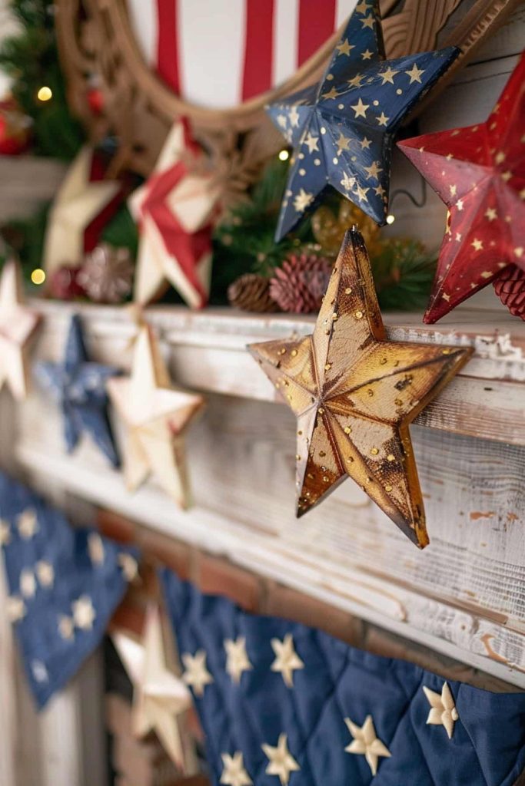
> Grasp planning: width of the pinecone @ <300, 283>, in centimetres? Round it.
4 cm
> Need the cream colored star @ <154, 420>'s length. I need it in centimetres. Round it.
11 cm
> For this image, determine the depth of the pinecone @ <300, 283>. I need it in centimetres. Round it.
62 cm
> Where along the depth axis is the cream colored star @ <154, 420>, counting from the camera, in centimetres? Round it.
68 cm
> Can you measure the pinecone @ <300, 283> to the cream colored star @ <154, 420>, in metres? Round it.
0.13 m
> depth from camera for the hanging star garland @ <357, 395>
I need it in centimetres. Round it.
54 cm
